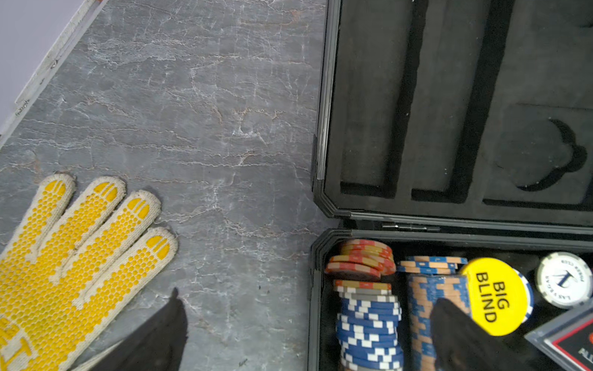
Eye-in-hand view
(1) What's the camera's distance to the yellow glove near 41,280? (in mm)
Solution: approximately 201 millimetres
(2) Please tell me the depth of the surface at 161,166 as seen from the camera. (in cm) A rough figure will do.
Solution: approximately 24 centimetres
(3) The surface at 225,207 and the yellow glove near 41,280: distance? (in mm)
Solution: approximately 147 millimetres
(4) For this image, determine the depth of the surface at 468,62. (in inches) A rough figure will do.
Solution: approximately 6 inches
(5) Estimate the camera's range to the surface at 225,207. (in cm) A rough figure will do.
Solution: approximately 23 centimetres
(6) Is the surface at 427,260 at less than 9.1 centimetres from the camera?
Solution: no
